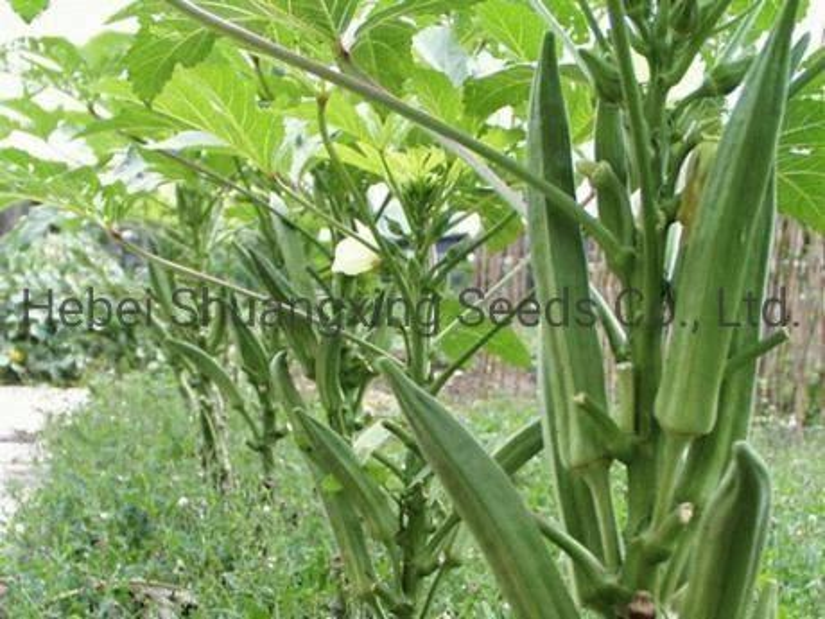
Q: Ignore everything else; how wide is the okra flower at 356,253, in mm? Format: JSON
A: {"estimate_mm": 35}
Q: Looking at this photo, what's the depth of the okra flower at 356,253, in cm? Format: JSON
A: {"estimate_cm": 134.2}
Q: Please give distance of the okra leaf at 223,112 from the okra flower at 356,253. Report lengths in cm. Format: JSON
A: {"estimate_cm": 16.9}
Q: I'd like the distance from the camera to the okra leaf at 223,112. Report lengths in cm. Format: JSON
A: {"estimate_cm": 124.6}
